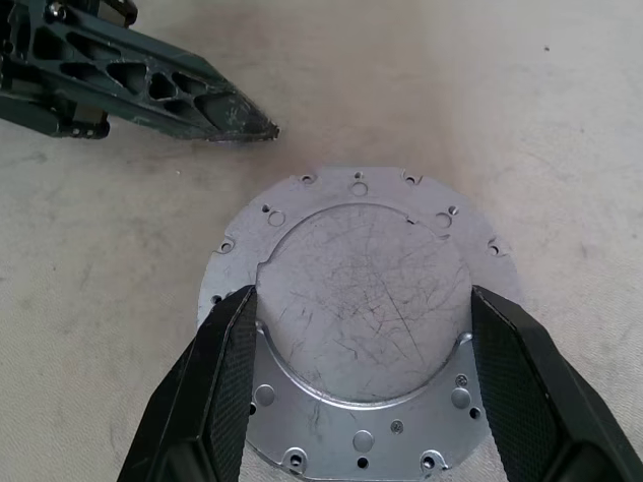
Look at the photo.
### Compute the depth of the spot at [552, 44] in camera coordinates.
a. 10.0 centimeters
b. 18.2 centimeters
b

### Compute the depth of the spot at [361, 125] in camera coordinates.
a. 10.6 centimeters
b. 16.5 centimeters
b

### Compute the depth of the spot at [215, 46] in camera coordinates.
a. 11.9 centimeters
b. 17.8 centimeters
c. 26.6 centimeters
b

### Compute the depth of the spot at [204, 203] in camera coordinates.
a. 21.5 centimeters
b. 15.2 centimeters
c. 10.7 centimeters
b

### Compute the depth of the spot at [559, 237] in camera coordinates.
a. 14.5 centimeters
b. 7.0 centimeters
a

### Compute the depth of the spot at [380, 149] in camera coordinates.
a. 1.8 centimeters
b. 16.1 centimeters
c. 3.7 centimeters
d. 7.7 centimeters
b

